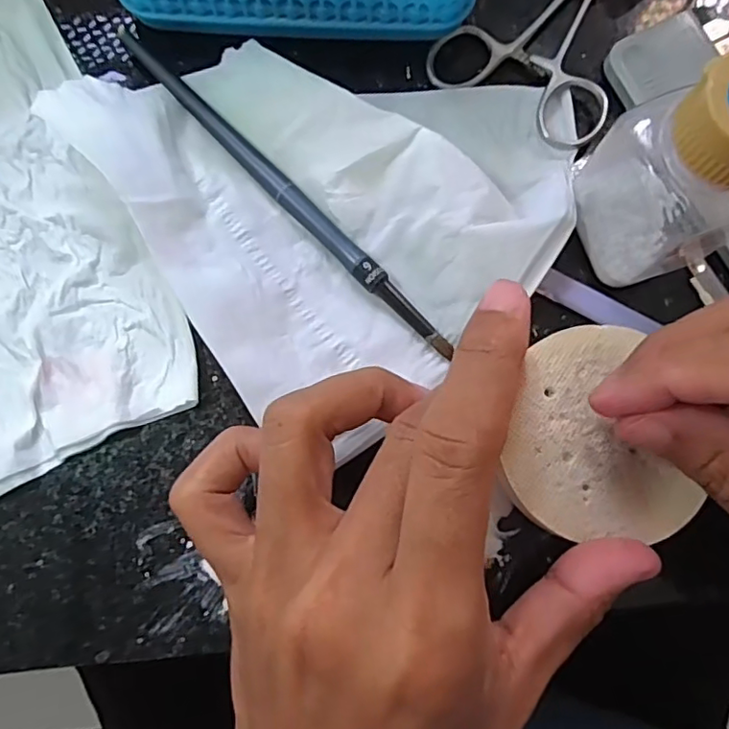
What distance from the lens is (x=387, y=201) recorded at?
19.8 cm

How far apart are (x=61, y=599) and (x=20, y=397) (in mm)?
65

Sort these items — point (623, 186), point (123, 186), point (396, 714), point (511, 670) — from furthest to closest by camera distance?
1. point (623, 186)
2. point (123, 186)
3. point (511, 670)
4. point (396, 714)

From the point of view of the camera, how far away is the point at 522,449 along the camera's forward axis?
17.7 centimetres

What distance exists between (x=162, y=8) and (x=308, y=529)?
184mm

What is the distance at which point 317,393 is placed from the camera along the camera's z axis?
0.146 m

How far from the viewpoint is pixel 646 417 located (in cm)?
14.8

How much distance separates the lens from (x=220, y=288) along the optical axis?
0.177 m

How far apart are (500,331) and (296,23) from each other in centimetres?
14.5

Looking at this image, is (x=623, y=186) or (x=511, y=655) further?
(x=623, y=186)

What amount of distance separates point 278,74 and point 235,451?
0.428 feet

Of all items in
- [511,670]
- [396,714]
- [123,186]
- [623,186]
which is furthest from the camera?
[623,186]

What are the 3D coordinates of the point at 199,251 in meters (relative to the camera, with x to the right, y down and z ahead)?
(-0.053, -0.036, 0.185)

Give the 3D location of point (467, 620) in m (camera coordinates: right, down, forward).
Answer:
(0.021, 0.051, 0.116)

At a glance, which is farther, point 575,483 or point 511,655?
point 575,483

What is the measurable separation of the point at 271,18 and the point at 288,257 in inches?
3.35

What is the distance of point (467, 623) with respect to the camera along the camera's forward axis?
0.380ft

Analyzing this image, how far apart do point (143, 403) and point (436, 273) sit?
4.11 inches

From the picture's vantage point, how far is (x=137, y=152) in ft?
0.592

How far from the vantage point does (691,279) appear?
20.0cm

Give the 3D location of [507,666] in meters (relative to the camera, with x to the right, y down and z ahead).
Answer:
(0.037, 0.078, 0.150)

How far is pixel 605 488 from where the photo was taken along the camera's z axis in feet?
0.576
